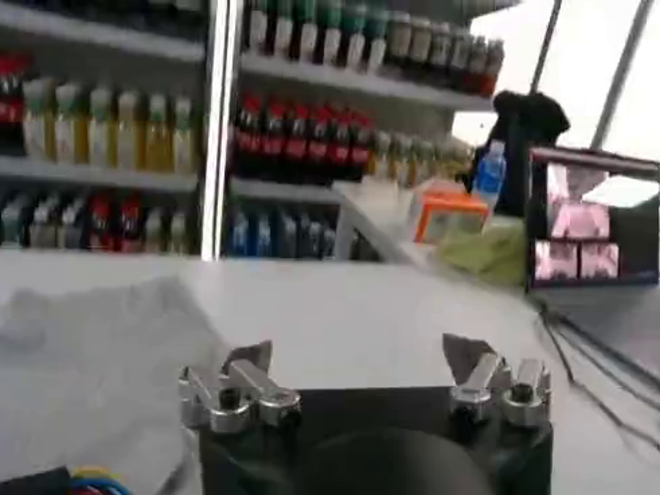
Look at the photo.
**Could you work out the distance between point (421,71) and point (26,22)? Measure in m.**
1.10

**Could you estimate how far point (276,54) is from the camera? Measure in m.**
1.32

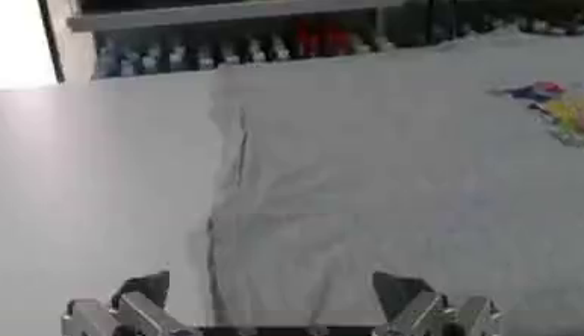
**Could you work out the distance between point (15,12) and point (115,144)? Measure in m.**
1.75

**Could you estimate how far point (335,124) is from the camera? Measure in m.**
0.44

